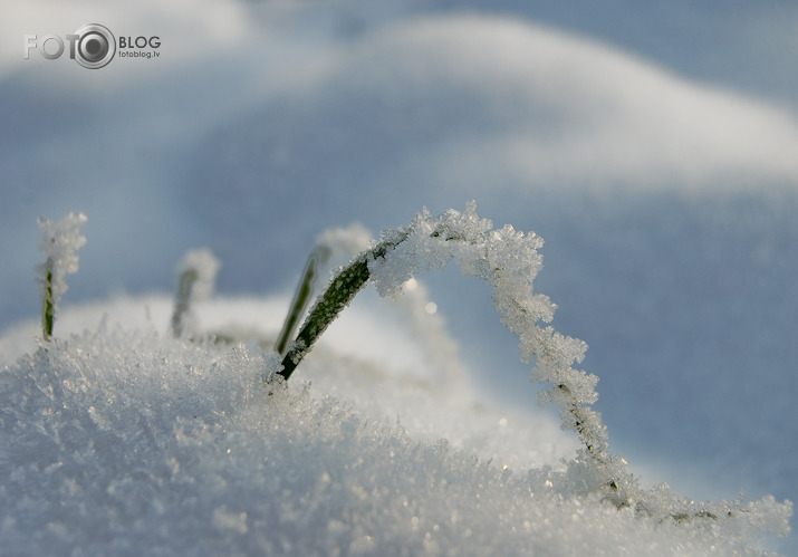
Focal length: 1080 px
distance camera the frost-covered stem at x=334, y=303
1) 52.1 centimeters
2) 104.3 centimeters
3) 13.0 centimeters
4) 26.1 centimeters

3

